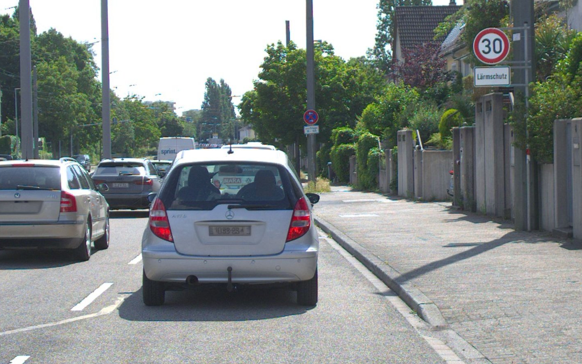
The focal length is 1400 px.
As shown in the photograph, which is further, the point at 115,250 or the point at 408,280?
the point at 115,250

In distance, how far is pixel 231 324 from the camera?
12.6 m

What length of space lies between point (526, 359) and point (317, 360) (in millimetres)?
1548

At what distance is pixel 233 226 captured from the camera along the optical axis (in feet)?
43.1

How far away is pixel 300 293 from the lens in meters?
13.6

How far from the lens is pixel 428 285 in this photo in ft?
49.8

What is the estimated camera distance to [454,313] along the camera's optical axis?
1306 centimetres

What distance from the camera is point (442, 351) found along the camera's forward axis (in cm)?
1100

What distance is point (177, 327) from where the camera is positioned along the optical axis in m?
12.3

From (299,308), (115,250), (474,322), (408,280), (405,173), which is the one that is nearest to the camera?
(474,322)

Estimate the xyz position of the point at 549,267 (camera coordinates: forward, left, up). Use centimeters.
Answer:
(1665, -306, -101)

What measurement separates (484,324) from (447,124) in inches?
1538

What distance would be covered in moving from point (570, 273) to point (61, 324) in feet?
20.6

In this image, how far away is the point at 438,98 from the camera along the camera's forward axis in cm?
6223

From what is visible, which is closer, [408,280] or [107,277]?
[408,280]

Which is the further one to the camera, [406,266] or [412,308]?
[406,266]

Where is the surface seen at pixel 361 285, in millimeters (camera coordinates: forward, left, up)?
(16279, -815, -1196)

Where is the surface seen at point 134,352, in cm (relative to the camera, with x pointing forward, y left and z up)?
(1072, 120, -130)

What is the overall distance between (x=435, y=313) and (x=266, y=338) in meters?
2.21

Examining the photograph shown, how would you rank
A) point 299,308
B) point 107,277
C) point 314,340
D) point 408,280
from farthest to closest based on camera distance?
point 107,277 > point 408,280 > point 299,308 > point 314,340

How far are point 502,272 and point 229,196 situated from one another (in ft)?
12.8

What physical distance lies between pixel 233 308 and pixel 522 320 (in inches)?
114

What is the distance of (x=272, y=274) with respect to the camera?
516 inches
